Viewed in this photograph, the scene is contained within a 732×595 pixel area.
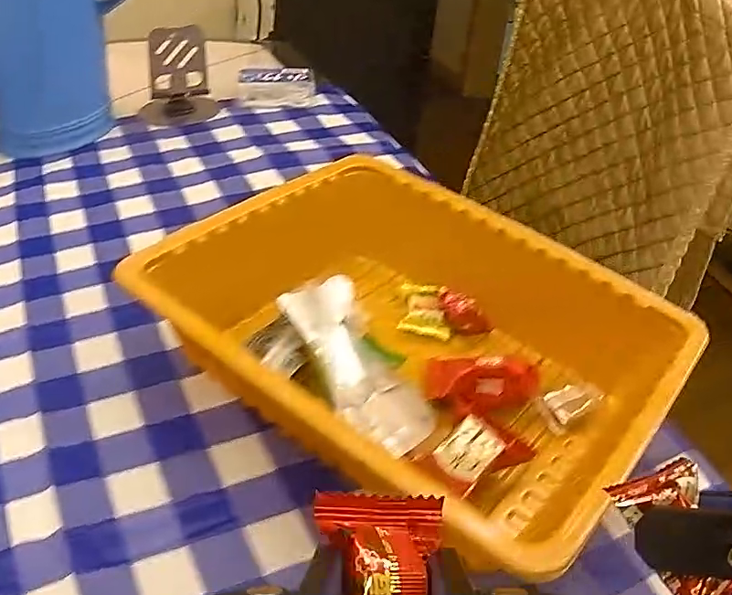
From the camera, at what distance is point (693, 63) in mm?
748

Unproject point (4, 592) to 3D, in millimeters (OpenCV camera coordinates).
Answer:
(-171, 131, 264)

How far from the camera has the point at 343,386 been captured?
35.1 centimetres

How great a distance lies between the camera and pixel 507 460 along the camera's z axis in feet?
1.106

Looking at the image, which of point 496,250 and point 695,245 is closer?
point 496,250

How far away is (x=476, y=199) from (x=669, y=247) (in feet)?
1.234

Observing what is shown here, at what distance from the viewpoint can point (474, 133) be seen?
2.689 metres

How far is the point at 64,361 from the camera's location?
15.33 inches

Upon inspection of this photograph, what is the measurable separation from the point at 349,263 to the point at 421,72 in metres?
0.830

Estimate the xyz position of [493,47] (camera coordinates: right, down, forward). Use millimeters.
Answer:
(564, -1152, 2927)

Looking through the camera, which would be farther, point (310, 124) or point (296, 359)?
point (310, 124)

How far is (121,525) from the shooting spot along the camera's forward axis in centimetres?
30.3

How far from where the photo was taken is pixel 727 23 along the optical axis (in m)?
0.697

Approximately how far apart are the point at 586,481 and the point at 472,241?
0.197 metres

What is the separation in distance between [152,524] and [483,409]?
19.0cm

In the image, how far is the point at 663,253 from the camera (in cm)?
83.4

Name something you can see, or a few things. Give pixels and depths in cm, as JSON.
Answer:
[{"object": "red candy", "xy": [381, 578], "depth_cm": 13.7}, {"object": "silver-white packet", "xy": [356, 366], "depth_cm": 35.7}, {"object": "quilted chair", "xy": [628, 110], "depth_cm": 85.0}]

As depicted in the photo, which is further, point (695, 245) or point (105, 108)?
point (695, 245)
